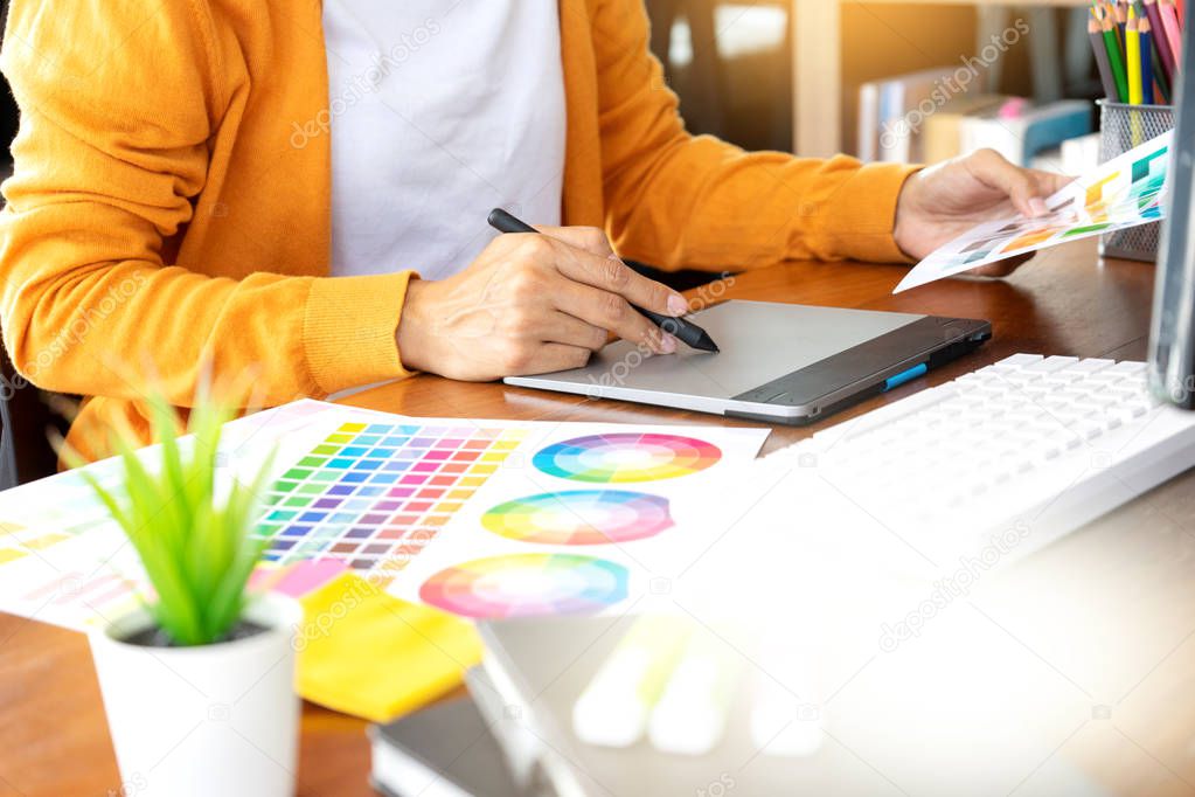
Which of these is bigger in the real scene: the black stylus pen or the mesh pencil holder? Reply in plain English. The black stylus pen is the larger one.
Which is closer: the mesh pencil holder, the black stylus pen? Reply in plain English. The closer one is the black stylus pen.
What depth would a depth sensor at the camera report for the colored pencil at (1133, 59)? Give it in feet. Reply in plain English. 4 feet or so.
